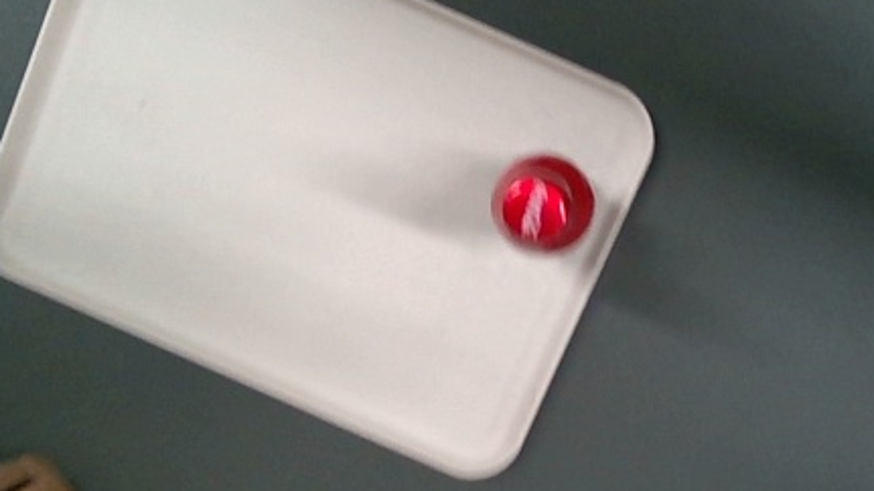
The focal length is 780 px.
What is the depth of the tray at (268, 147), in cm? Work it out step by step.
True size: about 38.6 cm
Opposite edges: (31, 58), (586, 303)
Size in pixels = sqrt((586 - 31)^2 + (303 - 58)^2) = 607 px
Depth = focal length * true size / size in pixels = 780 * 38.6 / 607 = 49.6 cm
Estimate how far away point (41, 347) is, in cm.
51.1
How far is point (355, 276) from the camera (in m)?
0.503
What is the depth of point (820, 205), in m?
0.497
